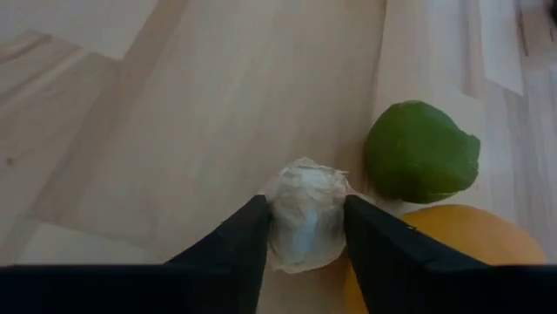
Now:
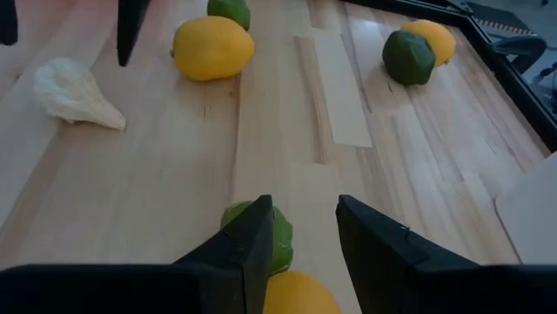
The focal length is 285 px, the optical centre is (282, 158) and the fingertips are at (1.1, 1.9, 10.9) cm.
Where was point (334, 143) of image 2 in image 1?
[485, 78]
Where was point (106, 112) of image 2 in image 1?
out of view
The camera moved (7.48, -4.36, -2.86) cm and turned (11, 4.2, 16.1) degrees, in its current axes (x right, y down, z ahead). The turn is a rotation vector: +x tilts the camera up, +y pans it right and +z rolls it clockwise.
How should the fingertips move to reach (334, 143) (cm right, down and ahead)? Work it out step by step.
Match in image 1: (485, 78)
Lens distortion: small
With the camera's turn undone = (485, 78) rotated by (-11, -4.2, -16.1) degrees = (427, 91)
Parallax in x = 427 - 334 = 93 px
Pixels from centre = 427 - 282 = 145 px
Depth = (focal length * move right - pixels from centre * move ahead) / parallax = (285 * 7.48 - 145 * (-2.86)) / 93 = (2131.8 - (-414.7)) / 93 = 2546.5 / 93 = 27.4 cm
Right of the camera = (x - centre x) * depth / focal length = (334 - 282) * 27.4 / 285 = 5.0 cm
Down from the camera = (y - centre y) * depth / focal length = (143 - 158) * 27.4 / 285 = -1.4 cm
Offset = (right, down, depth) - fingertips = (5.0, -1.4, 27.4) - (1.1, 1.9, 10.9) = (3.9, -3.3, 16.5) cm
Between the fingers? no
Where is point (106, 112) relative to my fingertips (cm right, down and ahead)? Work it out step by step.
Match in image 1: out of view, so can't triangulate
Depth ≈ 22.5 cm
Right of the camera = (x - centre x) * depth / focal length = (106 - 282) * 22.5 / 285 = -13.9 cm
Down from the camera = (y - centre y) * depth / focal length = (112 - 158) * 22.5 / 285 = -3.6 cm
Offset = (right, down, depth) - fingertips = (-13.9, -3.6, 22.5) - (1.1, 1.9, 10.9) = (-15.0, -5.5, 11.6) cm
Between the fingers? no
